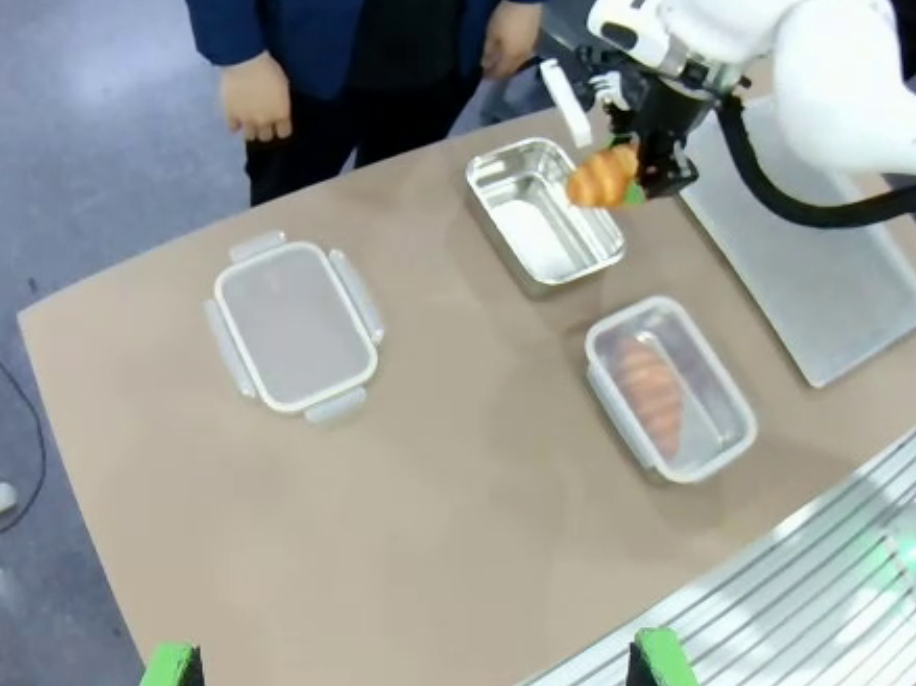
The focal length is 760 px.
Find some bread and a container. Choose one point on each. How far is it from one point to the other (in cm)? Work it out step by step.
Bread: pixel (652, 388), depth ~ 80.2 cm
Container: pixel (553, 242), depth ~ 86.1 cm
Difference across the image ~ 20.1 cm
Depth difference = 86.1 - 80.2 = 5.9 cm
Straight-line distance = sqrt(difference across the image**2 + depth difference**2) = sqrt(20.1**2 + 5.9**2) = 20.9 cm
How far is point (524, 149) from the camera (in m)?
0.844
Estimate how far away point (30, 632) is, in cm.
150.5
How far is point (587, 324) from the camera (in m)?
0.832
